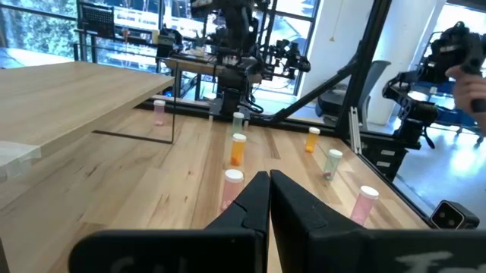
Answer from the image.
Input: fingertips to the pink bottle @ (368, 193), forward component along the tool axis only, in centimetres? Use a full sentence.
Output: Along the gripper's pointing direction, the pink bottle @ (368, 193) lies ahead of the fingertips by 22.1cm.
Input: If you want to line up with the pink bottle @ (368, 193), is it a left or a right move? Use a full sentence.
Output: To bring the tool in line with the pink bottle @ (368, 193), nudge it right.
Input: Tool frame: the pink bottle @ (368, 193)'s up/down offset from the tool axis, in centimetres? Use a full sentence.
Output: In the gripper frame, the vertical correction needed to align with the pink bottle @ (368, 193) is 14.7cm down.
Input: How far is the small orange bottle @ (238, 137) in front of your fingers, counting only the gripper's forward direction, in centimetres? Use a full sentence.
Output: Looking down the gripper's axis, the fingertips are behind the small orange bottle @ (238, 137) by 36.6cm.
Input: L/R offset to the small orange bottle @ (238, 137) from the tips, in centimetres? Use a full sentence.
Output: Relative to the jaws, the side-to-side position of the small orange bottle @ (238, 137) is 2.5cm to the left.
